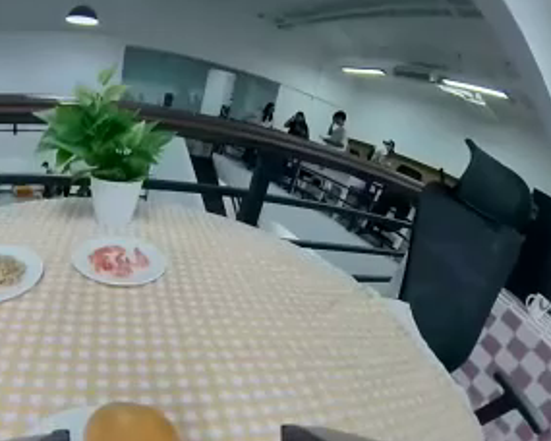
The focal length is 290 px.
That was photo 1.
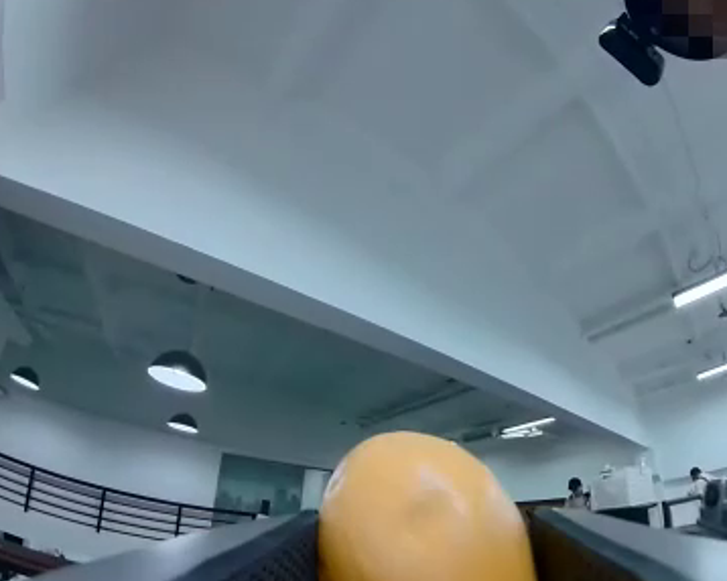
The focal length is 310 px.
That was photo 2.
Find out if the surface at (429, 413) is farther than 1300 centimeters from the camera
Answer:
No.
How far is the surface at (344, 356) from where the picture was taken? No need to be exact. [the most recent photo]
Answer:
Depth: 485 centimeters.
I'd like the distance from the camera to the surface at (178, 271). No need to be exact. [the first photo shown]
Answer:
Somewhere near 46 centimeters.
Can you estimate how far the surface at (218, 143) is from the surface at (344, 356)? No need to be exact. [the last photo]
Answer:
I'd say 375 centimeters.
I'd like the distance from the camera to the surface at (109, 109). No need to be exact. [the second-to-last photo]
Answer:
The surface at (109, 109) sits about 41 centimeters away.
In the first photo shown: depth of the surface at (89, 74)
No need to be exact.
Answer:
It's 494 centimeters away.
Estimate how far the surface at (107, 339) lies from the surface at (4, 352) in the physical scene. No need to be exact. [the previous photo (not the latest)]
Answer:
Somewhere around 12 centimeters.
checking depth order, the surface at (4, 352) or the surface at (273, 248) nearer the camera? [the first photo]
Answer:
The surface at (4, 352) is the nearer one.
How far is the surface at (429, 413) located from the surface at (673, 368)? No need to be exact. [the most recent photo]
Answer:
approx 472 centimeters
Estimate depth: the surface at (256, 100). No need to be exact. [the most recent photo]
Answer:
It's about 197 centimeters away.
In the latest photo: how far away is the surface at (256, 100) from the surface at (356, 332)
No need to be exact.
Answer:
Estimated: 168 centimeters.
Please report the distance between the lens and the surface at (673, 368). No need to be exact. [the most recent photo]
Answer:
About 335 centimeters.
